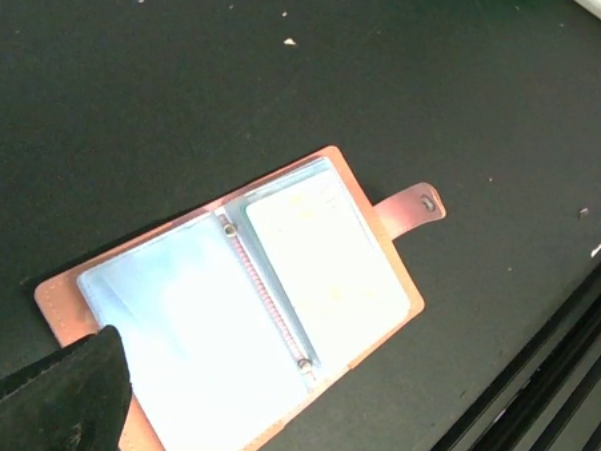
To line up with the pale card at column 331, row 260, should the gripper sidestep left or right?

left

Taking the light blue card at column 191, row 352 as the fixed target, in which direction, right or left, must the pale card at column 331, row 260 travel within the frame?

left

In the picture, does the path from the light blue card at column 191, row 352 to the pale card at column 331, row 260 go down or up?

up

